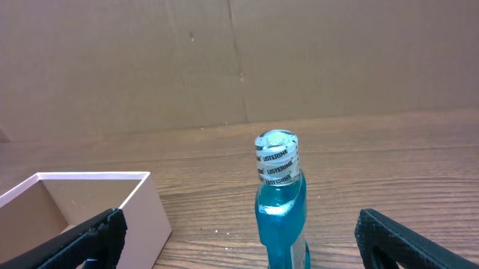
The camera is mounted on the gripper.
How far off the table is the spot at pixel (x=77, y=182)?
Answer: 88 millimetres.
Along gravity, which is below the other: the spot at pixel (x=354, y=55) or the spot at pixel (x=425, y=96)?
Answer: The spot at pixel (x=425, y=96).
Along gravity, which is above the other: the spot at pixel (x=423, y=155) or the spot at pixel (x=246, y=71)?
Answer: The spot at pixel (x=246, y=71).
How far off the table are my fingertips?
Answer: 185 millimetres.
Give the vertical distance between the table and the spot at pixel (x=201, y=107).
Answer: 57 millimetres.
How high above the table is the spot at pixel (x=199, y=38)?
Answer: 224 millimetres.
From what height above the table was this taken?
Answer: 257 millimetres.
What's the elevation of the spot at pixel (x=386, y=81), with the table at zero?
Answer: 76 millimetres.
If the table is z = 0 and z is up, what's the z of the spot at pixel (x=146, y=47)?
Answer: 223 millimetres.
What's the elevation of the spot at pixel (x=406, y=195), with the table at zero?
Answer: 0 millimetres.
